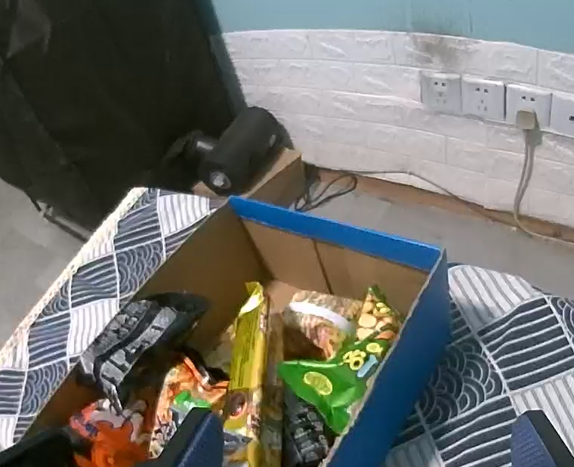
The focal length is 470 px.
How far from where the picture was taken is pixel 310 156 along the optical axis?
1209mm

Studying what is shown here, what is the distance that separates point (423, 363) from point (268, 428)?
0.13 meters

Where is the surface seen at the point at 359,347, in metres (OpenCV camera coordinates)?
(0.051, 0.082, 0.325)

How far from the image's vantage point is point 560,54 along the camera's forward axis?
640 millimetres

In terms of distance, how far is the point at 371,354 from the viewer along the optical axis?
315 millimetres

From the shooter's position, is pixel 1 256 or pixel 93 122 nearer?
pixel 93 122

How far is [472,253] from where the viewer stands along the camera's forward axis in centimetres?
92.3

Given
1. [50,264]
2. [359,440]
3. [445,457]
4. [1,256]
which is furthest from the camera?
[1,256]

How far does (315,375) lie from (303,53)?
839 millimetres

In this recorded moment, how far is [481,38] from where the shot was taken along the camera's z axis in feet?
2.36

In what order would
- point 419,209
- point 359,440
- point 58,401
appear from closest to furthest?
point 359,440
point 58,401
point 419,209

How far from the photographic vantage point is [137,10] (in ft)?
2.92

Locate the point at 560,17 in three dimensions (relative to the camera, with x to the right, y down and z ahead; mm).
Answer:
(413, -368, 599)

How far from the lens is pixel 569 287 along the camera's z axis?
788 mm

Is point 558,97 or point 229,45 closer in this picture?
point 558,97

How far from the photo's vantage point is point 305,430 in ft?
1.00

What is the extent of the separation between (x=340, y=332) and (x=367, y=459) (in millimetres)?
121

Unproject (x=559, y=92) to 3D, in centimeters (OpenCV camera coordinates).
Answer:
(45.7, -26.3, 68.7)

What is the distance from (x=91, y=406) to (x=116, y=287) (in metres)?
0.28

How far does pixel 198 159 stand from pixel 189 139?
55 millimetres

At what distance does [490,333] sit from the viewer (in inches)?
14.50

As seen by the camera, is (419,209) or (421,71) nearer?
(421,71)

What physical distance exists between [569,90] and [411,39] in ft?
1.00
